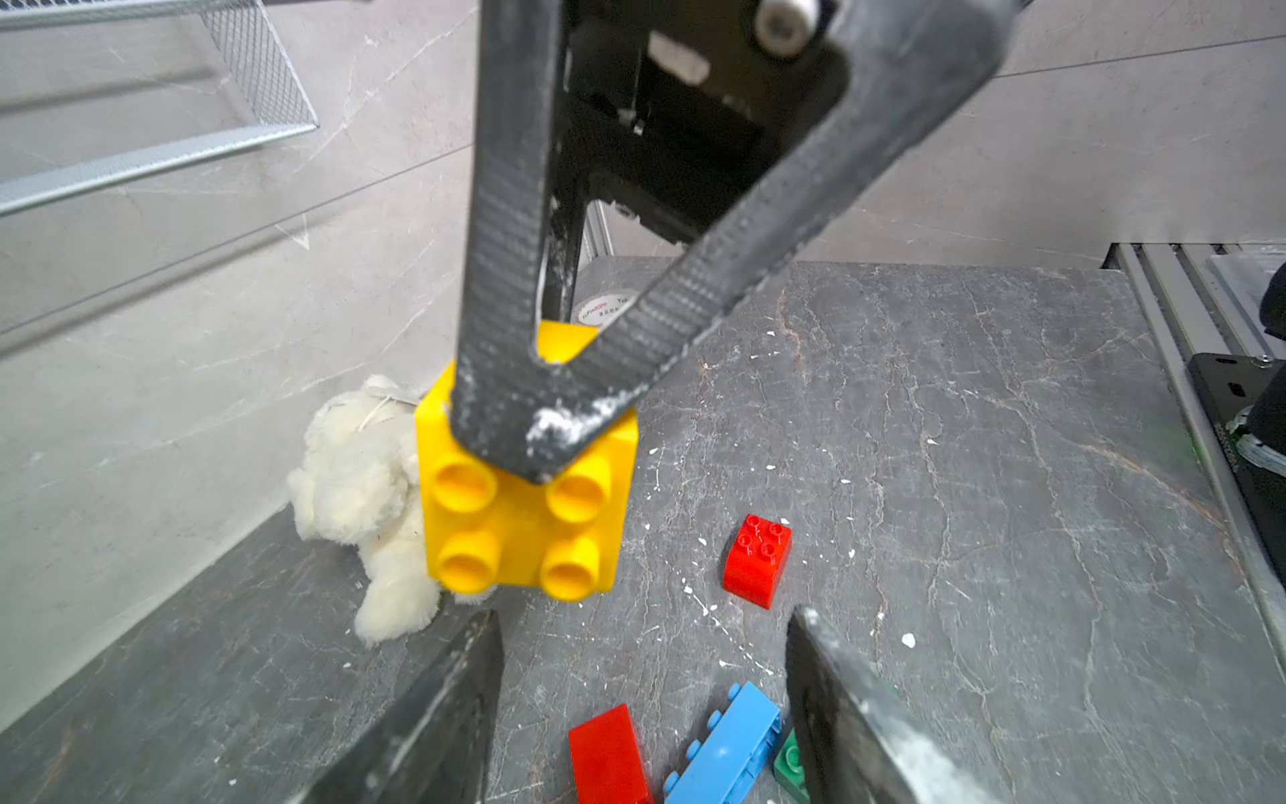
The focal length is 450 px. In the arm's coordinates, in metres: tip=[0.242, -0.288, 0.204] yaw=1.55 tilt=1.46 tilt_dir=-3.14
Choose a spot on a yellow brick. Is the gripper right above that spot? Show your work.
Yellow brick: pixel (511, 531)
Going straight down, the gripper lands at: (642, 638)
Offset right in the image ≈ -0.011 m
Offset up in the image ≈ -0.005 m, after correcting for the viewing angle (in raw pixels, the point is above the landing spot)
Image right, in the arm's axes = (cos(yaw), sin(yaw)) = (cos(1.55), sin(1.55)) = (0.021, 1.000)
Image up, in the arm's axes = (-sin(yaw), cos(yaw)) = (-1.000, 0.021)
Move = offset right × image right + offset up × image up = -0.011 × (0.021, 1.000) + (-0.005) × (-1.000, 0.021) = (0.005, -0.011) m
New position = tip + move = (0.242, -0.288) + (0.005, -0.011) = (0.247, -0.299) m
Distance to move = √(0.005² + (-0.011)²) = 0.012 m
Lined up (within 0.02 m)? 0.012 < 0.02, so yes
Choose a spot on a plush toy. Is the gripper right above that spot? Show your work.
Plush toy: pixel (355, 484)
Going straight down, the gripper lands at: (642, 638)
Offset right in the image ≈ -0.195 m
Offset up in the image ≈ 0.148 m
Image right, in the arm's axes = (cos(yaw), sin(yaw)) = (cos(1.55), sin(1.55)) = (0.021, 1.000)
Image up, in the arm's axes = (-sin(yaw), cos(yaw)) = (-1.000, 0.021)
Move = offset right × image right + offset up × image up = -0.195 × (0.021, 1.000) + 0.148 × (-1.000, 0.021) = (-0.152, -0.192) m
New position = tip + move = (0.242, -0.288) + (-0.152, -0.192) = (0.090, -0.480) m
Distance to move = √((-0.152)² + (-0.192)²) = 0.245 m
Lined up (within 0.02 m)? 0.245 ≥ 0.02, so no
